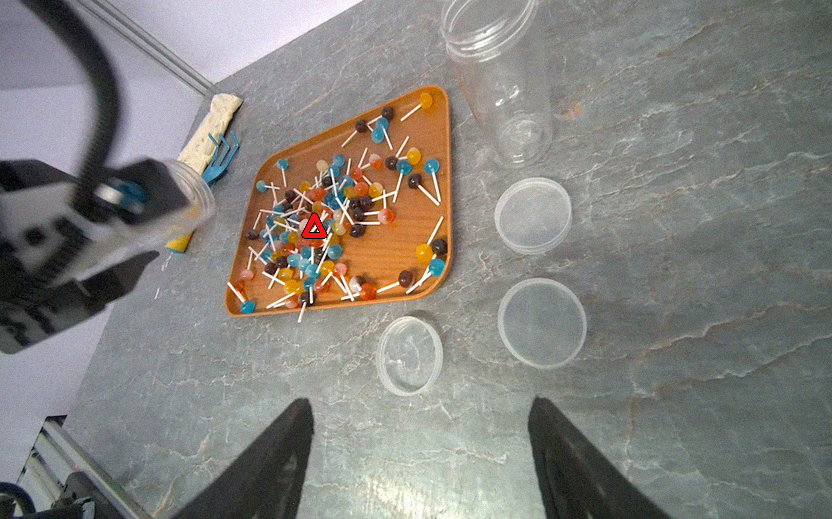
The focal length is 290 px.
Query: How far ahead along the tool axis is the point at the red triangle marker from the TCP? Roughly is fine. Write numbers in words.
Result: two hundred forty-five millimetres
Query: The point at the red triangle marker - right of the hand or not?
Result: nope
